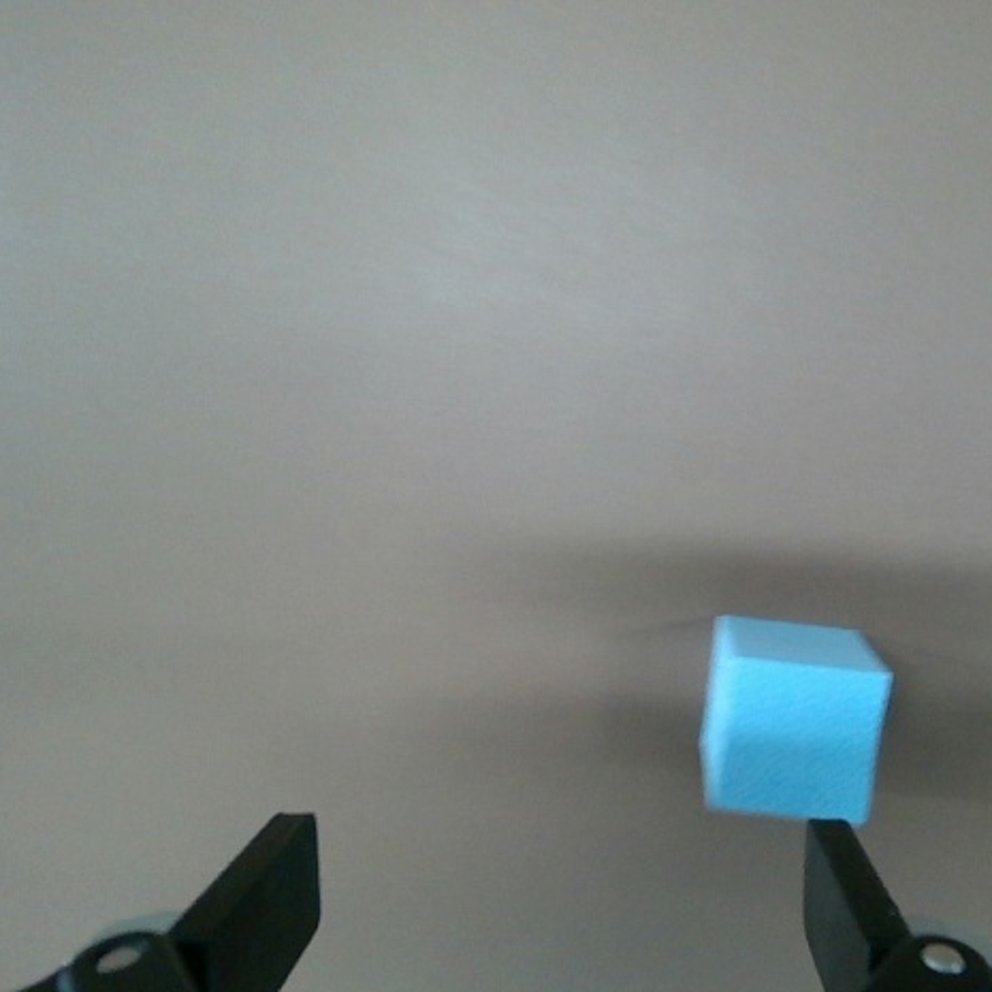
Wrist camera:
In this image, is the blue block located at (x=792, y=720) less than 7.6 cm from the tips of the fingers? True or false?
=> false
